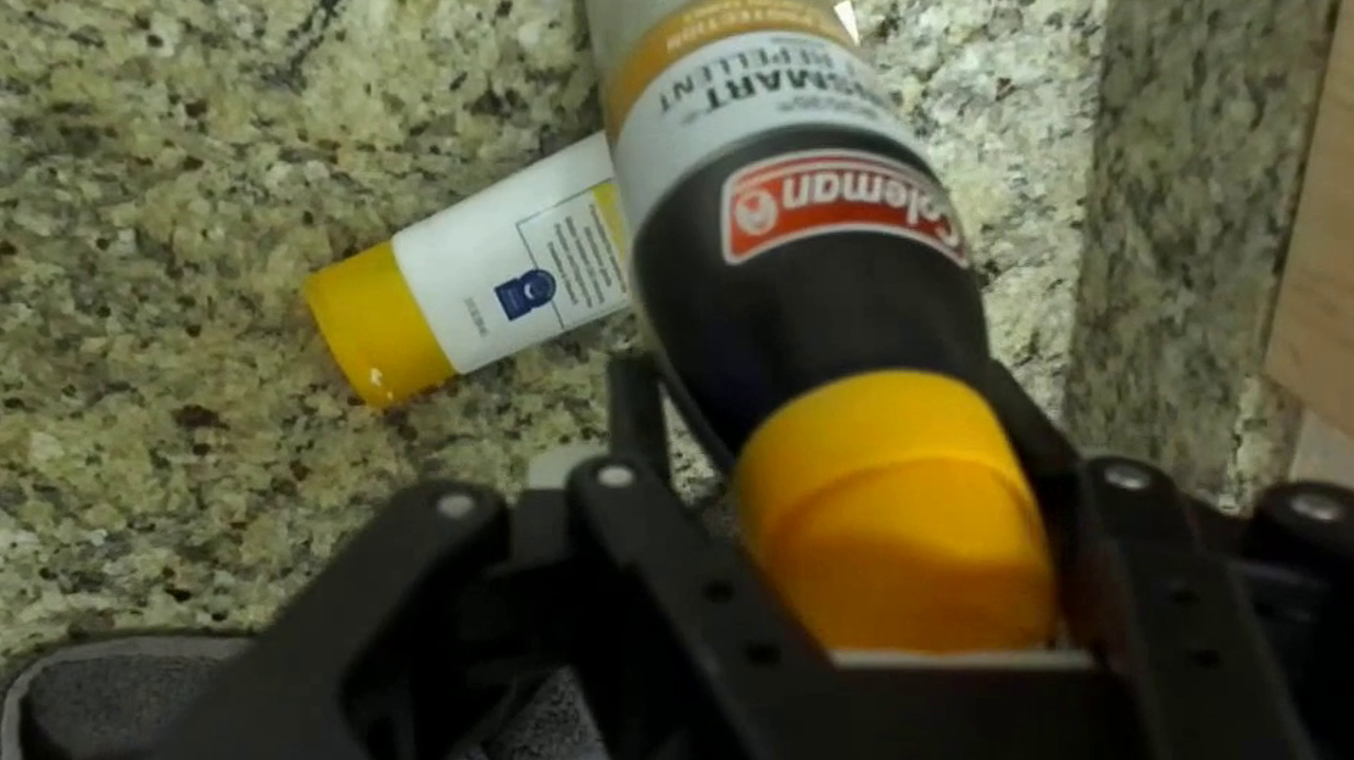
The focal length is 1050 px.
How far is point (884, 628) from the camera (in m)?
0.115
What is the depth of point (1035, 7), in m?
0.288
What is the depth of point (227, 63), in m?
0.265
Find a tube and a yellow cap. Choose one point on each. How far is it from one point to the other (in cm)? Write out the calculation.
Tube: at (502, 273), depth ~ 27.1 cm
Yellow cap: at (368, 316), depth ~ 26.8 cm
Gap across the image ~ 3.5 cm
Depth gap = 27.1 - 26.8 = 0.3 cm
Distance = sqrt(gap across the image**2 + depth gap**2) = sqrt(3.5**2 + 0.3**2) = 3.5 cm
